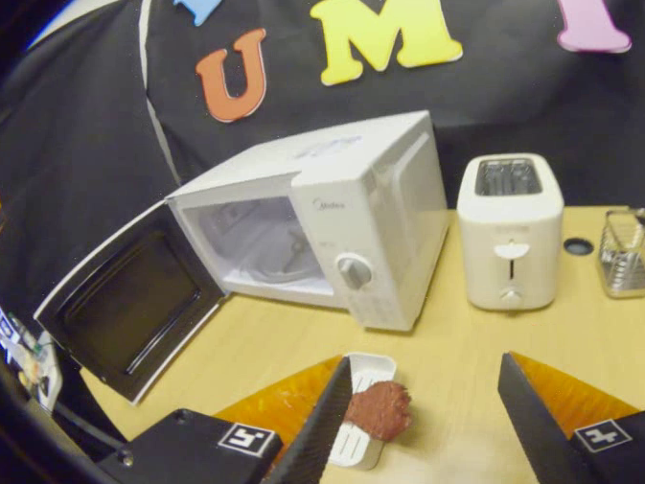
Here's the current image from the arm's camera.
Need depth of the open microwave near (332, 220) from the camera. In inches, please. Around 11.5 in
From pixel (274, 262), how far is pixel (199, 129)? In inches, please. Around 26.4 in
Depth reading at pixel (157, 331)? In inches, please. Around 18.9 in
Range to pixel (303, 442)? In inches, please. Around 3.1 in
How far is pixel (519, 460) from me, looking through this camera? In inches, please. Around 6.8 in
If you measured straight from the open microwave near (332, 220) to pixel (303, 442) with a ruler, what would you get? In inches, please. Around 9.2 in
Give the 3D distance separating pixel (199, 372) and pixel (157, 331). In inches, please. Around 4.6 in
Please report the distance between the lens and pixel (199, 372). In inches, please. Around 17.4 in
